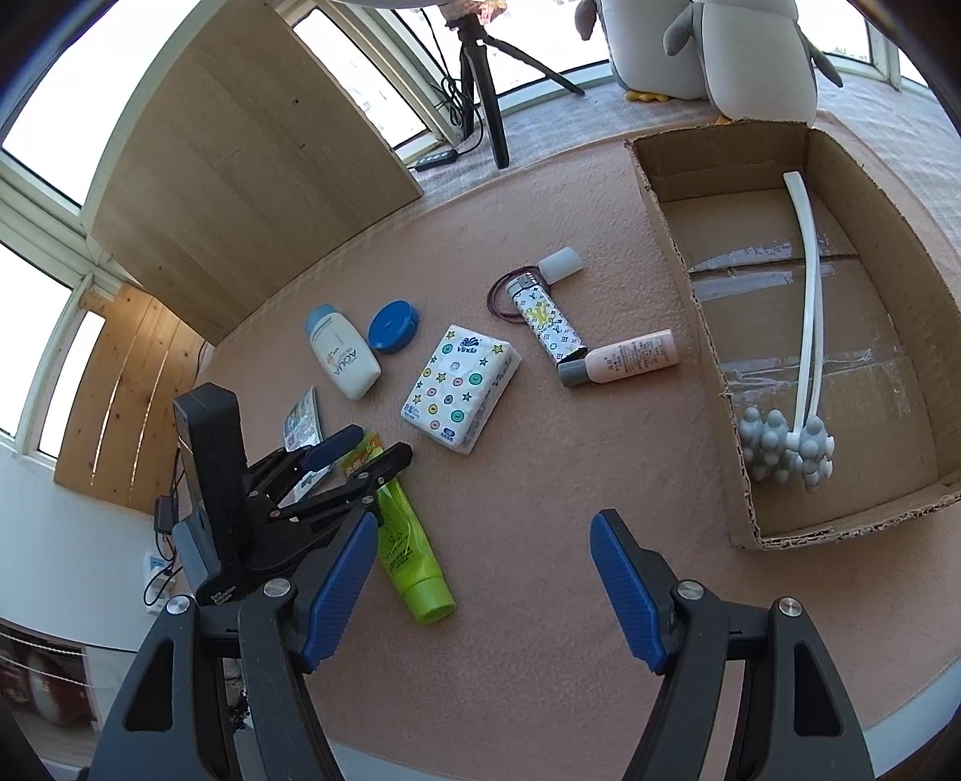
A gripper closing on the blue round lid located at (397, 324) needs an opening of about 2 in.
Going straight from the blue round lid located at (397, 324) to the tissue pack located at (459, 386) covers 4 in.
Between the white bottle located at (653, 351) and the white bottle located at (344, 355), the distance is 10 in.
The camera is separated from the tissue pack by 9 in.
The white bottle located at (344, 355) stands 1 in high.
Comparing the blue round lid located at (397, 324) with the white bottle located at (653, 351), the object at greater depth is the blue round lid.
